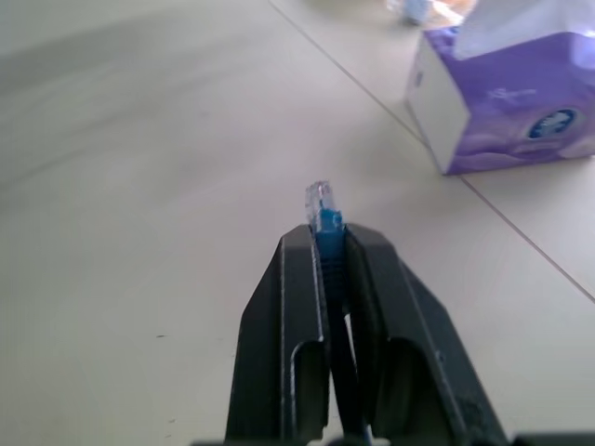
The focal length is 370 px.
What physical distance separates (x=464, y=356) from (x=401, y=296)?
1.4 centimetres

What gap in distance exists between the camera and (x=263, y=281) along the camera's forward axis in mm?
74

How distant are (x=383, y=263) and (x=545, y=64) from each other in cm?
25.4

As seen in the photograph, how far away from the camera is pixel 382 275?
0.070 m

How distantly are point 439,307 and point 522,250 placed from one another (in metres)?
0.209

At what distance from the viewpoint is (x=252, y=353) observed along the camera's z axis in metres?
0.061

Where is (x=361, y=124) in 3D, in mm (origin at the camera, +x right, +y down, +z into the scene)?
(58, -82, 309)

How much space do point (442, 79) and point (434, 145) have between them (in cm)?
4.9

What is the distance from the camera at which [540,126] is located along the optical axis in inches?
9.84

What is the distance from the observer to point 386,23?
15.62 inches

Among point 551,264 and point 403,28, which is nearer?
point 551,264

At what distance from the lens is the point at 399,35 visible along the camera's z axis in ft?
1.256

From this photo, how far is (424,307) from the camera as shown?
65 millimetres

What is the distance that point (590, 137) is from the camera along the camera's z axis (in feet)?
0.875

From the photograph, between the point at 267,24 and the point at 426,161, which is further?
the point at 267,24

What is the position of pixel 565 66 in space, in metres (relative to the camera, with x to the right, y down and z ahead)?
(0.182, -0.104, 0.241)

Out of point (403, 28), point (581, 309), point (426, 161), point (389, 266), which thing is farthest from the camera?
point (403, 28)
